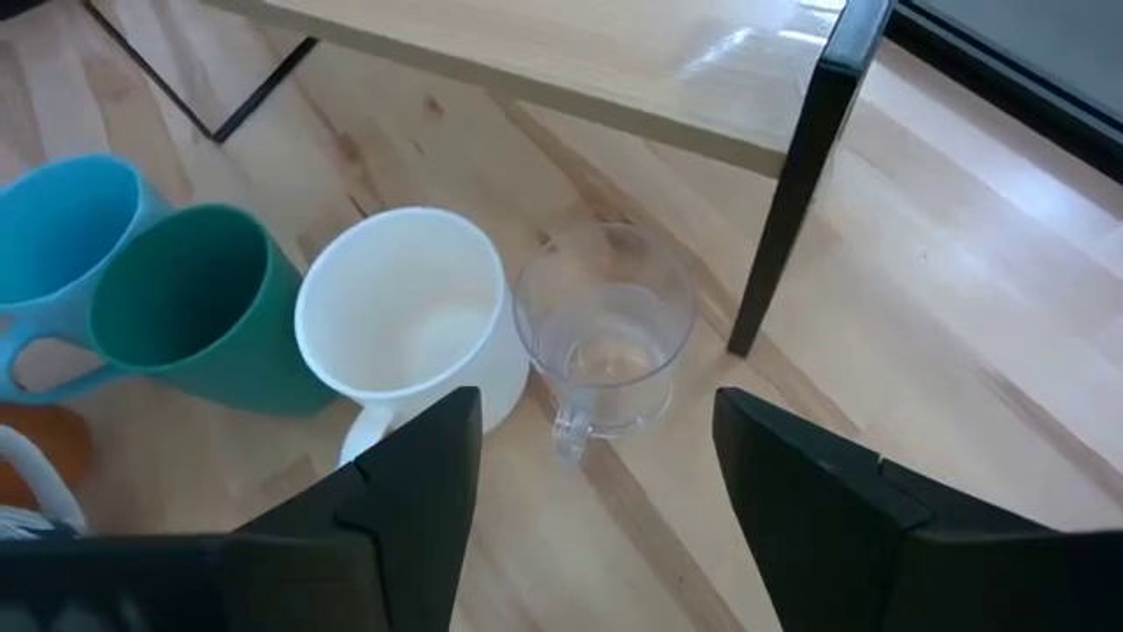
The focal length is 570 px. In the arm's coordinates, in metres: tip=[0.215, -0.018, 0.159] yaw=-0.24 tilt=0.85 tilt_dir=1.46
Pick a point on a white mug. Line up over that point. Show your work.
White mug: pixel (407, 334)
Going straight down, the gripper lands at: (635, 526)
Gap right in the image ≈ -0.114 m
Gap up in the image ≈ 0.098 m
Image right, in the arm's axes = (cos(yaw), sin(yaw)) = (cos(-0.24), sin(-0.24)) = (0.971, -0.238)
Image up, in the arm's axes = (-sin(yaw), cos(yaw)) = (0.238, 0.971)
Move = gap right × image right + gap up × image up = -0.114 × (0.971, -0.238) + 0.098 × (0.238, 0.971) = (-0.087, 0.122) m
New position = tip + move = (0.215, -0.018) + (-0.087, 0.122) = (0.128, 0.104) m
Length of the move = √((-0.087)² + 0.122²) = 0.150 m
Already lined up (within 0.02 m)? 0.150 ≥ 0.02, so no
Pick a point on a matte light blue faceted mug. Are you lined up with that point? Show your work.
Matte light blue faceted mug: pixel (83, 202)
Going straight down, the gripper lands at: (635, 526)
Gap right in the image ≈ -0.266 m
Gap up in the image ≈ 0.147 m
Image right, in the arm's axes = (cos(yaw), sin(yaw)) = (cos(-0.24), sin(-0.24)) = (0.971, -0.238)
Image up, in the arm's axes = (-sin(yaw), cos(yaw)) = (0.238, 0.971)
Move = gap right × image right + gap up × image up = -0.266 × (0.971, -0.238) + 0.147 × (0.238, 0.971) = (-0.223, 0.206) m
New position = tip + move = (0.215, -0.018) + (-0.223, 0.206) = (-0.008, 0.188) m
Length of the move = √((-0.223)² + 0.206²) = 0.304 m
Lined up (within 0.02 m)? 0.304 ≥ 0.02, so no
